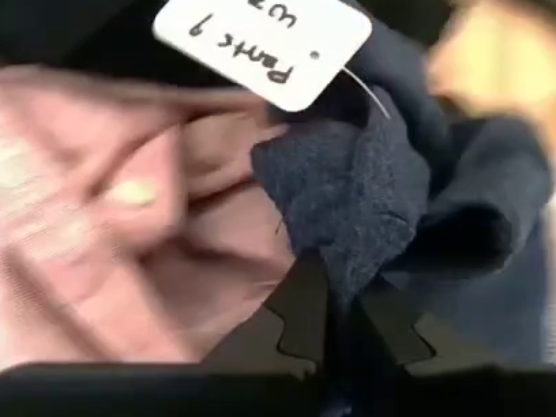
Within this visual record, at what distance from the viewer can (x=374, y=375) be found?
0.243 ft

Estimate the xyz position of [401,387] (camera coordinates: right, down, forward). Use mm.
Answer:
(18, 26, 63)

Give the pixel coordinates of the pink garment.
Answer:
(27, 209)

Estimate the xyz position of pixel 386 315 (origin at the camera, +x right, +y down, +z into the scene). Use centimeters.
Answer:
(1.8, 1.8, 7.5)

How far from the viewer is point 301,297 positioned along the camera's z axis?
8.1cm

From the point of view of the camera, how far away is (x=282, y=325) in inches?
2.78

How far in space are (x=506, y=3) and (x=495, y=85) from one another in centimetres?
10.3

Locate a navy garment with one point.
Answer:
(451, 195)

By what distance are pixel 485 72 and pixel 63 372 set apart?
0.495 metres

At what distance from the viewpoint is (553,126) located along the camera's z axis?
469mm

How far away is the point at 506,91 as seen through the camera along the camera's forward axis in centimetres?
45.3

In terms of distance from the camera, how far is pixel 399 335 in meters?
0.068

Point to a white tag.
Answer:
(259, 32)

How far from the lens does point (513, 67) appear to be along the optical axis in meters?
0.463

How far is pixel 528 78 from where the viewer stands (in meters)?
0.469
